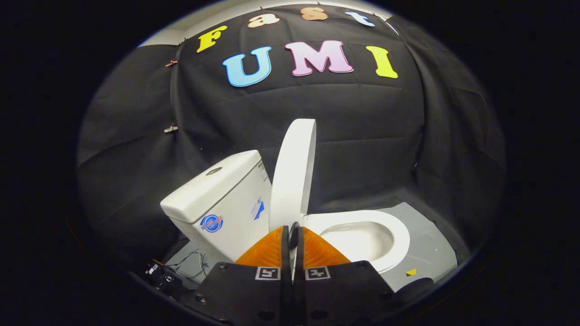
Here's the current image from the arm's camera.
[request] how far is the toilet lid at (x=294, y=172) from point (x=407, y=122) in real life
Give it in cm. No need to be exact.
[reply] 97
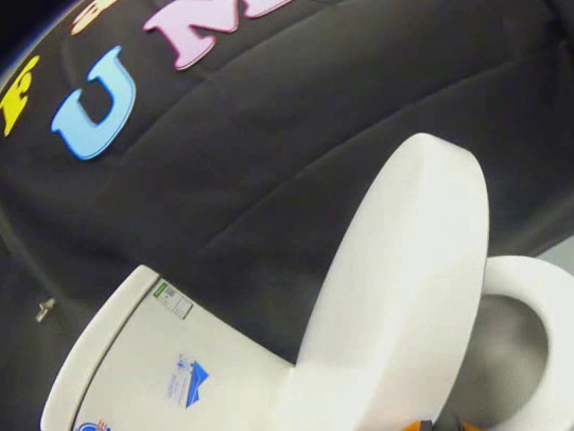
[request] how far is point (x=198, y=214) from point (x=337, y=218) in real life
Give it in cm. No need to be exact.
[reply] 37
